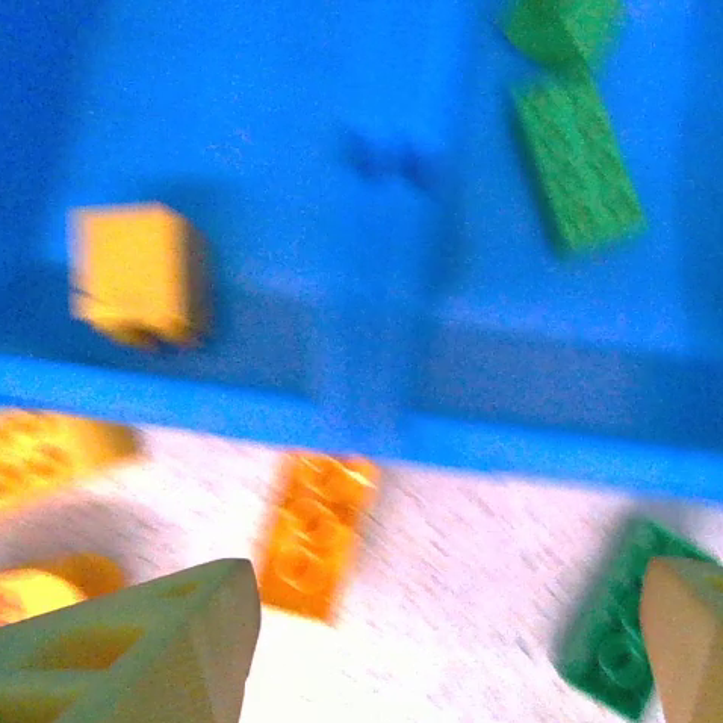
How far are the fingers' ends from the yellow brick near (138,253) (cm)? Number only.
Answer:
16.4
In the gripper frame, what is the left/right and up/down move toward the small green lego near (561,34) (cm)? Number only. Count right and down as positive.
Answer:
4.5, -8.8
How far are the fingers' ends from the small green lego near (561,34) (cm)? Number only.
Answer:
22.2
